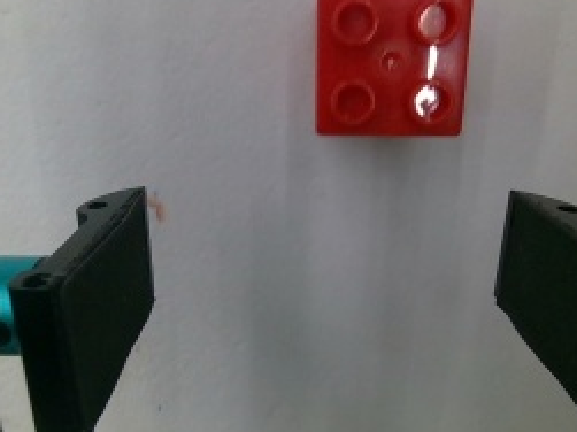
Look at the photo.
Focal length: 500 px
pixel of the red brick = (x=396, y=60)
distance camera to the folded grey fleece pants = not in view
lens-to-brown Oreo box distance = brown Oreo box not found
